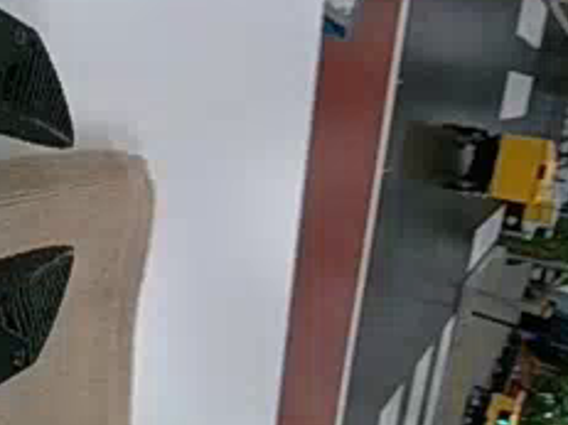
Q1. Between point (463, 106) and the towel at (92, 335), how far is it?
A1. Roughly 465.8 cm.

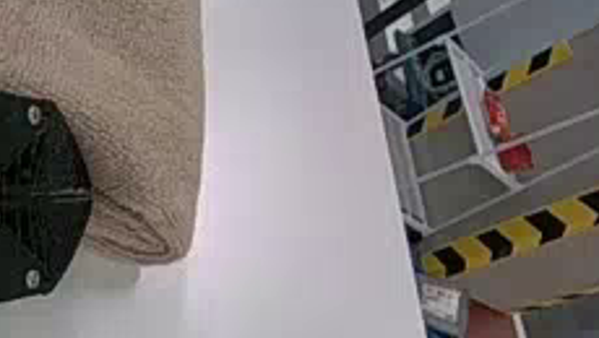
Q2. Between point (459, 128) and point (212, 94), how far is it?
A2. Roughly 215.1 cm.

